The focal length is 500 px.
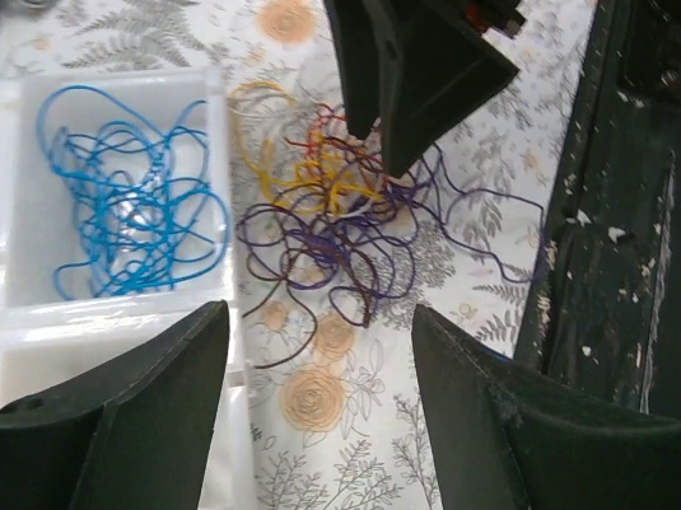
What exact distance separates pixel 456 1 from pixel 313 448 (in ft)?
0.806

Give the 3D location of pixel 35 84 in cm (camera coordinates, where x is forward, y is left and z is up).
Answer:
(28.1, 17.7, 9.9)

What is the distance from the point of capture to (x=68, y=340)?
229 millimetres

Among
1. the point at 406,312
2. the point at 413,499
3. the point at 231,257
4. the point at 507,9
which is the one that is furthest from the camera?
the point at 406,312

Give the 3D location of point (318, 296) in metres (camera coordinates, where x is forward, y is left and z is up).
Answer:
(0.328, 0.014, -0.027)

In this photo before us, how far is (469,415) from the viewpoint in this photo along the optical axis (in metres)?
0.093

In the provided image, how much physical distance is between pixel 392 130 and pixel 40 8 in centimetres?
31.8

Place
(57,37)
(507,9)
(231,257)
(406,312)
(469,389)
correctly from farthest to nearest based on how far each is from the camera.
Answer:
(57,37) > (406,312) > (231,257) > (507,9) > (469,389)

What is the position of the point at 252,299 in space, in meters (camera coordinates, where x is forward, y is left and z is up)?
(0.322, 0.057, -0.029)

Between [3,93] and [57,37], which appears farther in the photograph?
[57,37]

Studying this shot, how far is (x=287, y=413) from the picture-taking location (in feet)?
0.992

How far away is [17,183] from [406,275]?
0.771ft

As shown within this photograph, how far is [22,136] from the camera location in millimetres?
264

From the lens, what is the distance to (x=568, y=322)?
0.342m

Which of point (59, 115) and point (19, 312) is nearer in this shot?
point (19, 312)

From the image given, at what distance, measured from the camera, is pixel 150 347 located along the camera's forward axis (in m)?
0.104

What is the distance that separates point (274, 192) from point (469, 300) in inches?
5.97

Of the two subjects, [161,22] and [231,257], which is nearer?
[231,257]

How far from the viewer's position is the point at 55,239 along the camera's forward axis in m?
0.285

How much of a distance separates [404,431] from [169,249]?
18.8cm

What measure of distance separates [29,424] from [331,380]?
10.37 inches

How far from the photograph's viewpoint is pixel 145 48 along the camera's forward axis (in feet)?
1.230

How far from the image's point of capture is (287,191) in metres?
0.348
